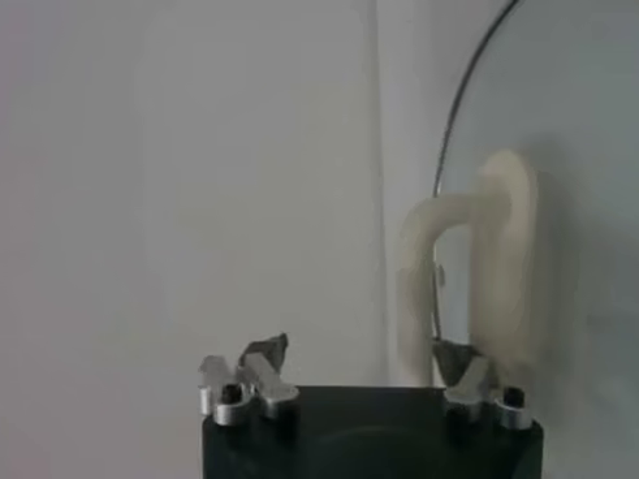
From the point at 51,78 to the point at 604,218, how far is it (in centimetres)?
53.2

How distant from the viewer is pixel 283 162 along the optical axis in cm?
49.3

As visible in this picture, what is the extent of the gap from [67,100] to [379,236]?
0.375 m

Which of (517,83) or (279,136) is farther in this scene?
(279,136)

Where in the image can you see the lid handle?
(473, 266)

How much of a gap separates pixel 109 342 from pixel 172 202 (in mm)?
189

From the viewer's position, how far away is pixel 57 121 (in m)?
0.480

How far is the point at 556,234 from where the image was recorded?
0.664 feet

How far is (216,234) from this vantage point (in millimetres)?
507

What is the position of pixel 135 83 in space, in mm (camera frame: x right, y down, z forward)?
(-198, -168, 475)

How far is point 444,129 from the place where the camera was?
294 mm

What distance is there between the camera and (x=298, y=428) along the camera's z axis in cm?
14.3

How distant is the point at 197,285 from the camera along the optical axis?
51.7 centimetres

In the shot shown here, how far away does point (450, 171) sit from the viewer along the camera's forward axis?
28.3cm

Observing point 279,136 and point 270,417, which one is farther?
point 279,136

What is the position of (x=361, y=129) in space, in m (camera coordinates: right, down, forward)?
(0.048, -0.125, 0.487)

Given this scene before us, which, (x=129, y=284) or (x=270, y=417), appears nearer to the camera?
(x=270, y=417)

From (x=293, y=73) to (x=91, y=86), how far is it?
0.714ft
